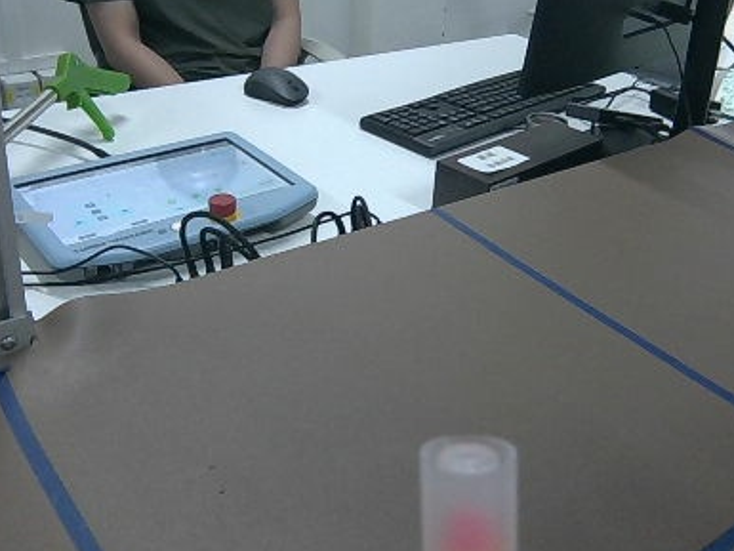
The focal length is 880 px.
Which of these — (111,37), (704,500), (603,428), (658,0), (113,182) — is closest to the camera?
(704,500)

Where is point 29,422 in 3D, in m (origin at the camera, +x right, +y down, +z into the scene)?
(-0.202, 0.088, 0.551)

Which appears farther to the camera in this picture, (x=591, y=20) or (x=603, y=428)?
(x=591, y=20)

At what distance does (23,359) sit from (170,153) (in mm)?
539

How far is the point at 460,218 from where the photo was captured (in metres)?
0.812

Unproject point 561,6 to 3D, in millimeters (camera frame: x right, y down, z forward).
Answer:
(219, -303, 970)

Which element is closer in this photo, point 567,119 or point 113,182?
point 113,182

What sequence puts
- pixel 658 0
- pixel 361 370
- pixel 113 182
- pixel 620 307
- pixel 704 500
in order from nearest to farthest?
pixel 704 500
pixel 361 370
pixel 620 307
pixel 113 182
pixel 658 0

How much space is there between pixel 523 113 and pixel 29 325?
88.8 cm

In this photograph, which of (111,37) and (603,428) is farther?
(111,37)

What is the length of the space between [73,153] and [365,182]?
0.373 m

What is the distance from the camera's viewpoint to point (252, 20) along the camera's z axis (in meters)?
1.857

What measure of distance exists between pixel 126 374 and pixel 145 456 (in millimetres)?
81

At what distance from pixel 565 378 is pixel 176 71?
141.5 cm

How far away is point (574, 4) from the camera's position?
989 mm

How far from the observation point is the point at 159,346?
62.3cm

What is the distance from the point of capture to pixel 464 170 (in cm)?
99.7

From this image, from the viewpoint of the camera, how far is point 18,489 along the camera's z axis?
1.657ft

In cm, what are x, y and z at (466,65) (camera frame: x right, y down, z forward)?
(17.7, -37.6, 155.7)

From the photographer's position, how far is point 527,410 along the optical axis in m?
0.581

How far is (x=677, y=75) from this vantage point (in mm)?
1279

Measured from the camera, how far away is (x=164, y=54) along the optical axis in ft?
5.967

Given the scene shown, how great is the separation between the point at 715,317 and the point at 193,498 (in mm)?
422
